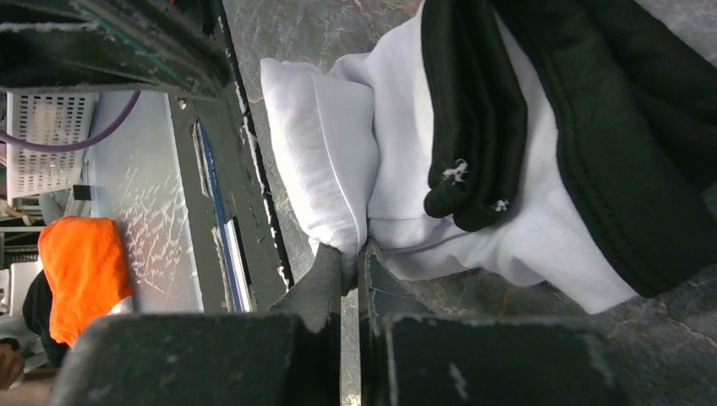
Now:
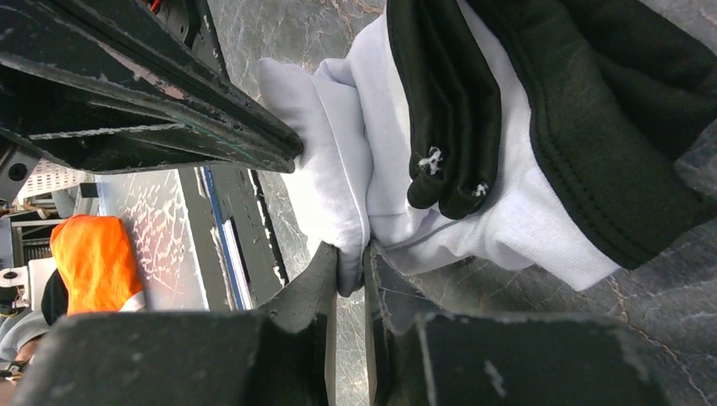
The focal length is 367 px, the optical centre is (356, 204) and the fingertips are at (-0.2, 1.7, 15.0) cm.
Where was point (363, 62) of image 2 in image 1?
[385, 62]
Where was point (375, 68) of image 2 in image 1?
[398, 70]
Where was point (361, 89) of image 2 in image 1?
[377, 90]
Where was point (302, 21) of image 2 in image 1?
[322, 19]
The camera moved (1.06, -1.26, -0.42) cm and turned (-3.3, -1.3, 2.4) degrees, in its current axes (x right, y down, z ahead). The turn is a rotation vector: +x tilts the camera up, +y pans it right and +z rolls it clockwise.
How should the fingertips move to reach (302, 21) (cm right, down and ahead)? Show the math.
Same point in image 1: (322, 19)
Lens distortion: small
Without the rotation = (322, 19) rotated by (3.3, 1.3, -2.4) degrees = (321, -6)
Disparity in y = -6 - 21 = -27 px
Pixels from centre = -6 - 204 = -210 px
Depth = (focal length × move down - pixels from centre × move ahead) / disparity = (367 × (-1.26) - (-210) × (-0.42)) / (-27) = (-462.42 - 88.2) / (-27) = -550.62 / (-27) = 20.4 cm
Right of the camera = (x - centre x) × depth / focal length = (302 - 356) × 20.4 / 367 = -3.0 cm
Down from the camera = (y - centre y) × depth / focal length = (21 - 204) × 20.4 / 367 = -10.2 cm
Offset = (right, down, depth) - fingertips = (-3.0, -10.2, 20.4) - (-0.2, 1.7, 15.0) = (-2.8, -11.9, 5.4) cm
Would the fingertips close on that exact spot? no
